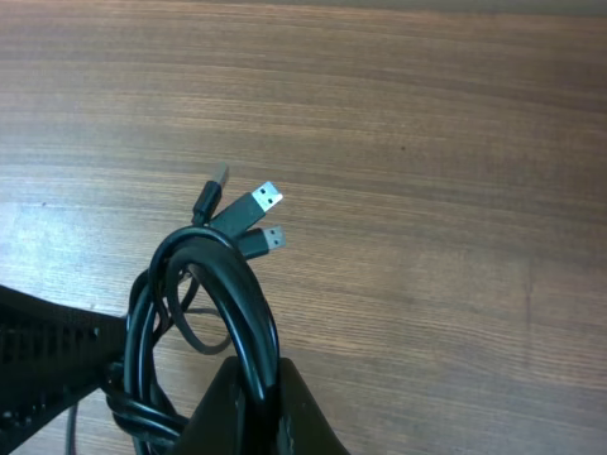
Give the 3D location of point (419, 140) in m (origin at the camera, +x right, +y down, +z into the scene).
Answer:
(0.112, -0.085, 0.415)

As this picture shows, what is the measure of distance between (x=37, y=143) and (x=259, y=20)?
11.08 inches

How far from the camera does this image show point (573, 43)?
45.7cm

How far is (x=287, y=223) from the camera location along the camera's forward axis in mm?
383

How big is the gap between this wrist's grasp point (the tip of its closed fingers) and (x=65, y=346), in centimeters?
9.8

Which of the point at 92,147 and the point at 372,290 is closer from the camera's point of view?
the point at 372,290

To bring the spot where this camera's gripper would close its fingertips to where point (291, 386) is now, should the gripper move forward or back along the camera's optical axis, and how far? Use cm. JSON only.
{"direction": "back", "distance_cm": 1.8}

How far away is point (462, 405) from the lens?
1.099ft

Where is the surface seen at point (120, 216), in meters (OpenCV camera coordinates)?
(-0.177, -0.010, 0.382)

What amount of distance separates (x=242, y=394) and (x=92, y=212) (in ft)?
1.205

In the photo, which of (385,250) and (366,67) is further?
(366,67)

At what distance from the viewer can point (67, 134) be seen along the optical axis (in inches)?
16.21

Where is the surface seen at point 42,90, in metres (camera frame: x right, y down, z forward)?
(-0.294, -0.155, 0.431)

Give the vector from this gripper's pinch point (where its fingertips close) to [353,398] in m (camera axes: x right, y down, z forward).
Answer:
(0.049, 0.103, 0.240)

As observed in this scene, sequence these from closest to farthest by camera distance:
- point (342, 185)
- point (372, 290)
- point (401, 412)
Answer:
1. point (401, 412)
2. point (372, 290)
3. point (342, 185)

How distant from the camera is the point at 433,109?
1.404ft

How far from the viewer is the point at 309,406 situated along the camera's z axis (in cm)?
6.9

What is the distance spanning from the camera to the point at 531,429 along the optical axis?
331 mm

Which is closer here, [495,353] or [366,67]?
[495,353]

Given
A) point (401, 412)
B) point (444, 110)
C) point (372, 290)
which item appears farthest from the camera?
point (444, 110)

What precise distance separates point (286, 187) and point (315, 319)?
12.6cm

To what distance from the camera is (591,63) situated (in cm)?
44.8

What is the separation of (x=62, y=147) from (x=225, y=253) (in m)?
0.395

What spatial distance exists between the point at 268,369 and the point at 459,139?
38.6 centimetres

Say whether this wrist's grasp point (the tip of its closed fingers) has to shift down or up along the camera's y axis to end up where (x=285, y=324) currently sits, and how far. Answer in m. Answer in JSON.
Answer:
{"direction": "down", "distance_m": 0.048}

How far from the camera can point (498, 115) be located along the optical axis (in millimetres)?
426

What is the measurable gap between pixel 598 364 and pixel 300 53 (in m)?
0.395
